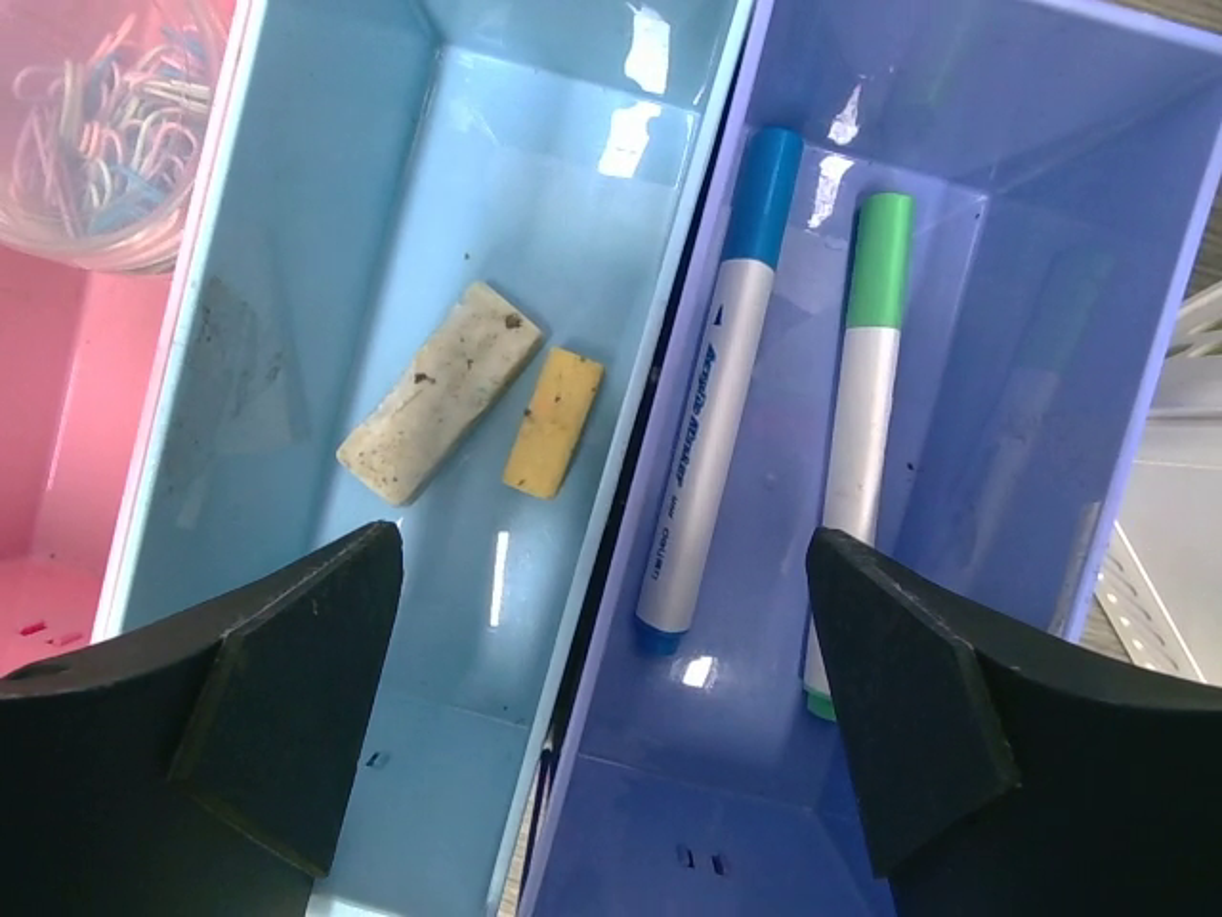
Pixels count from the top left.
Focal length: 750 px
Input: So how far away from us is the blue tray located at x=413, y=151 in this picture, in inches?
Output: It's 7.2 inches away.
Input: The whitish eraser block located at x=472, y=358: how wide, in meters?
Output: That'd be about 0.020 meters.
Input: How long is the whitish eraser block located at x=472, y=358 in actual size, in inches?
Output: Approximately 2.1 inches.
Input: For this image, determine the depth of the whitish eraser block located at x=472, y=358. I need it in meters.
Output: 0.172 meters.
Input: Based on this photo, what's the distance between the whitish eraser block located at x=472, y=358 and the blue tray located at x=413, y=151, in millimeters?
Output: Best guess: 56 millimeters.
